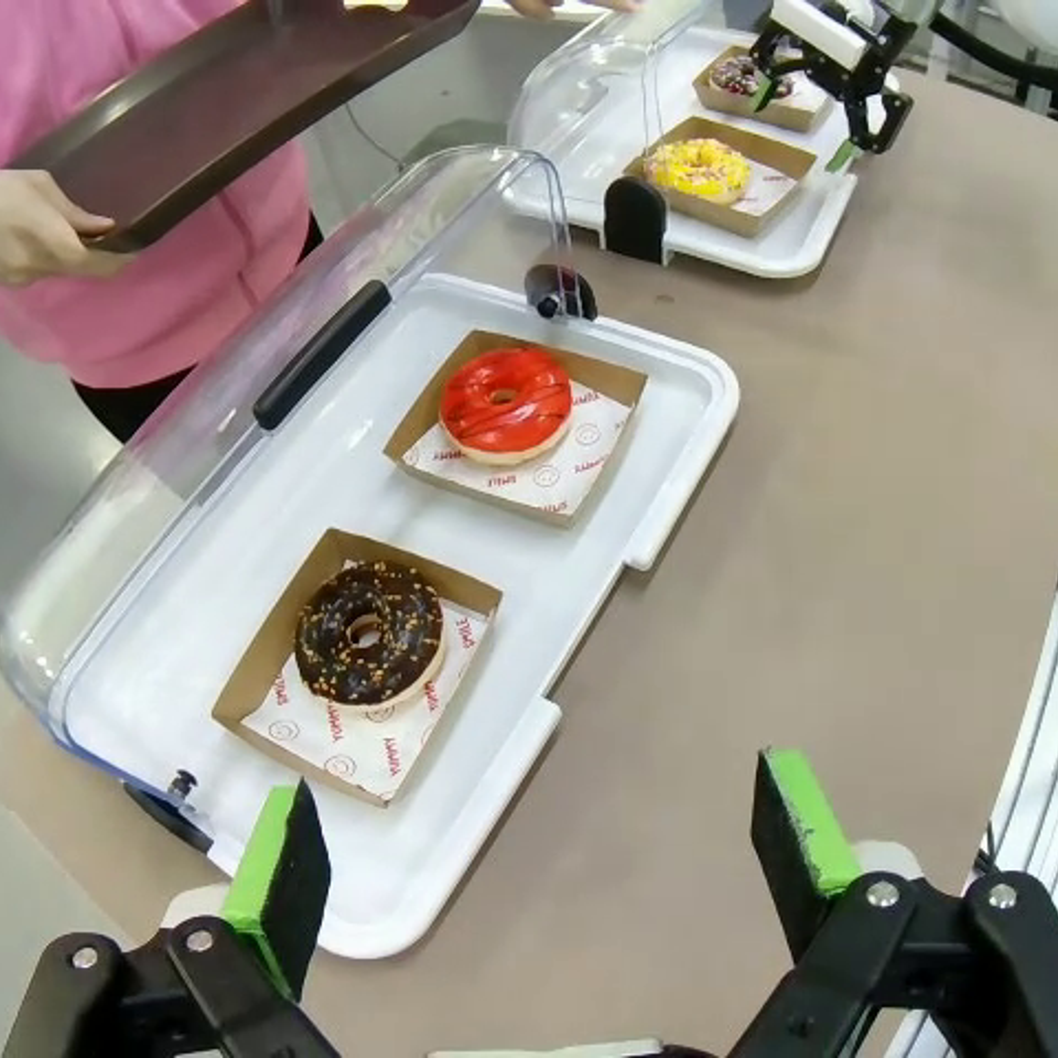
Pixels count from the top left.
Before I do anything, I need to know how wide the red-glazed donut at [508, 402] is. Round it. It's about 3 in across.
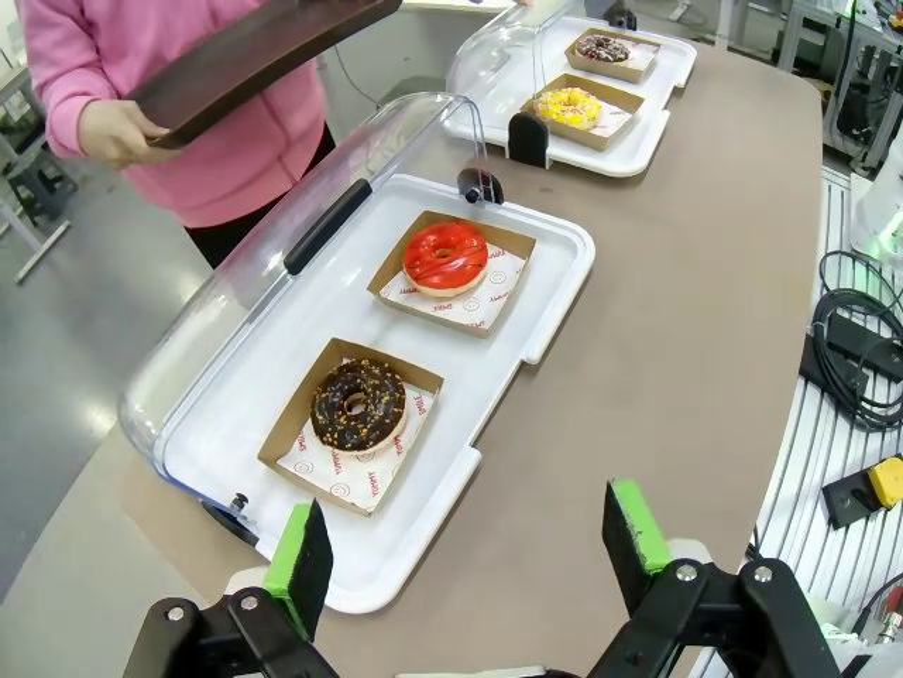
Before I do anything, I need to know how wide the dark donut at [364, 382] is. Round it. It's about 4 in across.
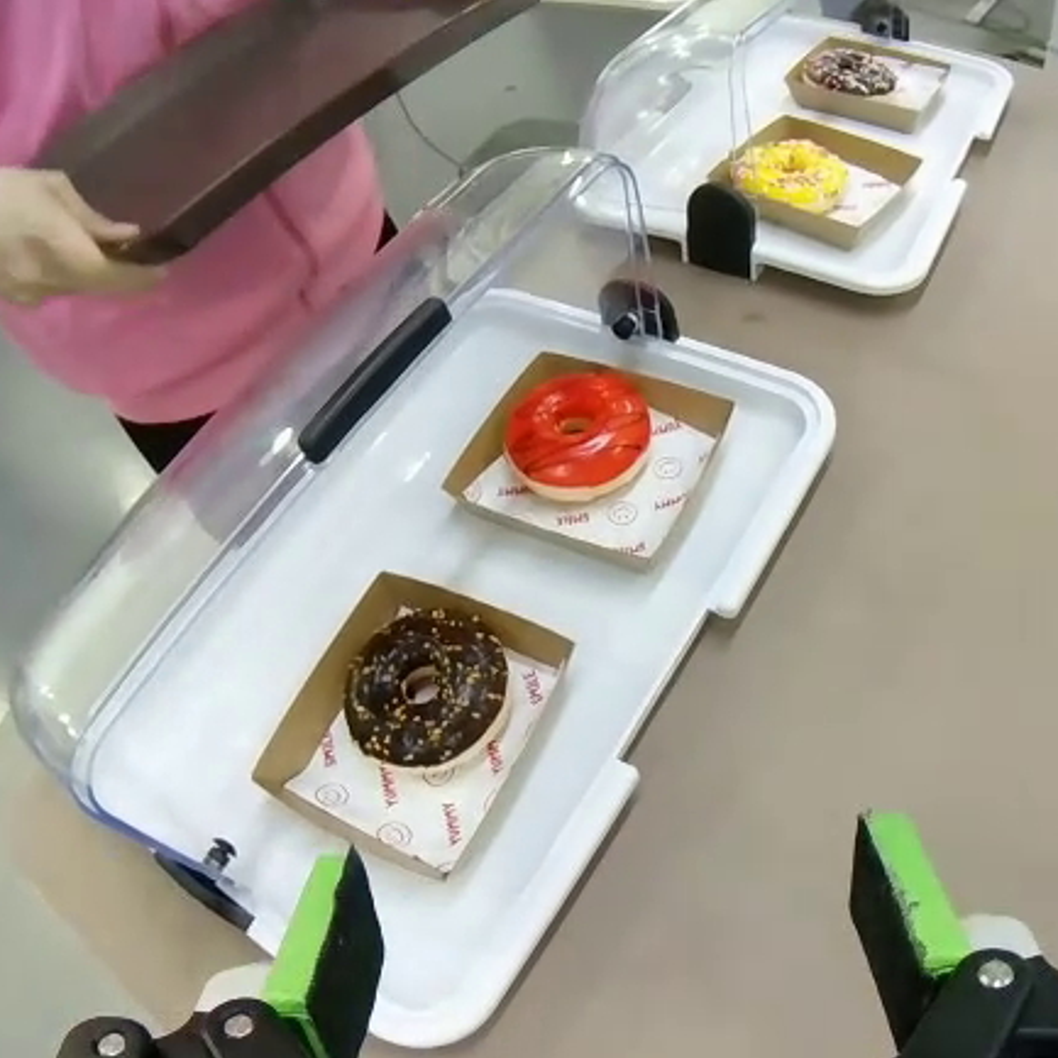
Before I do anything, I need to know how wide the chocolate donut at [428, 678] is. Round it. It's about 3 in across.
